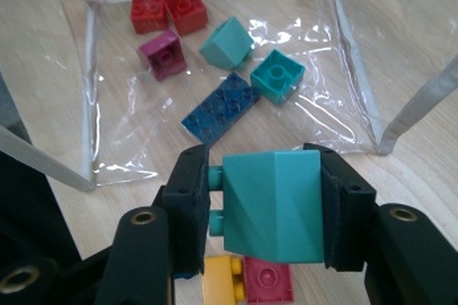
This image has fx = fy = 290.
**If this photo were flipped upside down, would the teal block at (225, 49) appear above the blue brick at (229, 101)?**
no

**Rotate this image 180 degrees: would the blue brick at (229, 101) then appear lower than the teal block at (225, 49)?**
no

